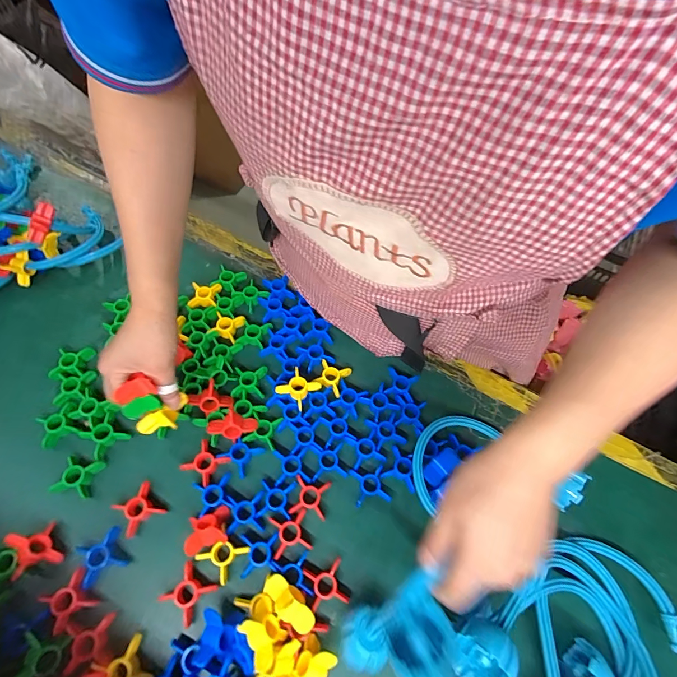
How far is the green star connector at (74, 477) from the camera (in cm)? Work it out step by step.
Edge pixels: (51, 490), (105, 462)
Physical size: about 6.7 cm
Apparent size = sqrt((105 - 51)^2 + (490 - 462)^2) = 61 px
Focal length: about 370 px
Depth = focal length * physical size / apparent size = 370 * 6.7 / 61 = 40.6 cm
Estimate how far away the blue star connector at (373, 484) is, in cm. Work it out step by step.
Edge pixels: (352, 468), (360, 506)
Physical size: about 4.4 cm
Apparent size = sqrt((360 - 352)^2 + (506 - 468)^2) = 39 px
Depth = focal length * physical size / apparent size = 370 * 4.4 / 39 = 41.7 cm
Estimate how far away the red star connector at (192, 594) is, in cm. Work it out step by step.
Edge pixels: (218, 583), (184, 628)
Physical size: about 5.6 cm
Apparent size = sqrt((218 - 184)^2 + (628 - 583)^2) = 56 px
Depth = focal length * physical size / apparent size = 370 * 5.6 / 56 = 37.0 cm
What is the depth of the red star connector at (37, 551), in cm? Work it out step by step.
Edge pixels: (2, 542), (55, 527)
Physical size: about 5.4 cm
Apparent size = sqrt((55 - 2)^2 + (542 - 527)^2) = 55 px
Depth = focal length * physical size / apparent size = 370 * 5.4 / 55 = 36.3 cm
